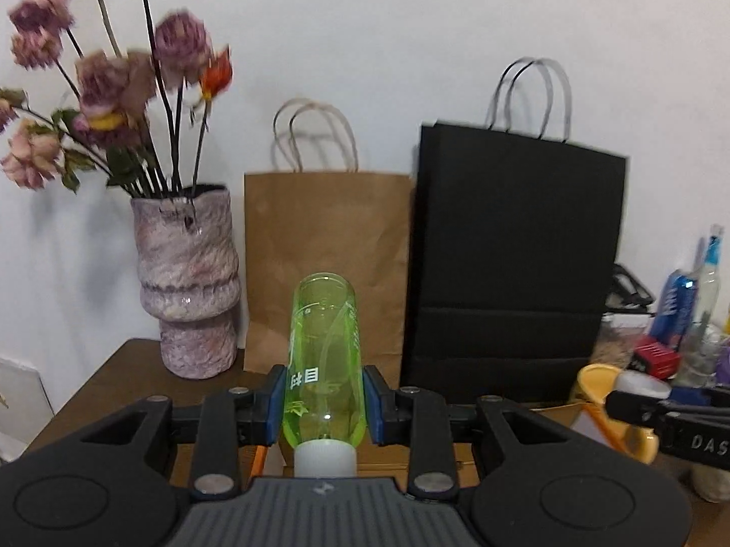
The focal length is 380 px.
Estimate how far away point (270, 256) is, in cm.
46.7
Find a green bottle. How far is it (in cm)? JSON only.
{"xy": [324, 364], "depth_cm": 13.8}
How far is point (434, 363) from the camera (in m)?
0.425
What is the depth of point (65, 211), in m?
0.528
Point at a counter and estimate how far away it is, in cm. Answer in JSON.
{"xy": [126, 378], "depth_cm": 46.0}
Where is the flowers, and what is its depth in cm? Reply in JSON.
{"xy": [95, 82], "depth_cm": 24.7}
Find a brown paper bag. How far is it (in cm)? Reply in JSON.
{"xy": [327, 248], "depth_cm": 44.2}
